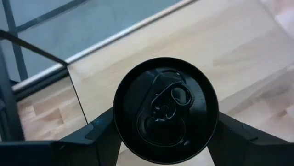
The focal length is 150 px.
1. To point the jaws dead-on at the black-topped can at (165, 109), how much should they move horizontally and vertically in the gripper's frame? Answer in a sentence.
It needs 0 cm right and 1 cm up.
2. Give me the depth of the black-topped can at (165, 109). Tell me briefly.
Roughly 9 cm from the viewpoint.
